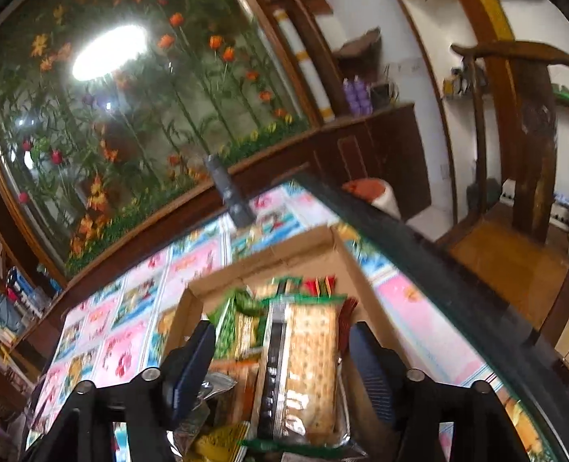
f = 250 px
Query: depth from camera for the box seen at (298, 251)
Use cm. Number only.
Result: 30.1
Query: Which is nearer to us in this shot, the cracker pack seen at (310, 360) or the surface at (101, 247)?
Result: cracker pack seen at (310, 360)
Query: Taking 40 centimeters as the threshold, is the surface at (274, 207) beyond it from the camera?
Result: Yes.
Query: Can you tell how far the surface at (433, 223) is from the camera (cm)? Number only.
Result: 137.8
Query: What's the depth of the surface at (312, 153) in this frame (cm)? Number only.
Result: 133.4
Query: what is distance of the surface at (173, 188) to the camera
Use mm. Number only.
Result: 1228
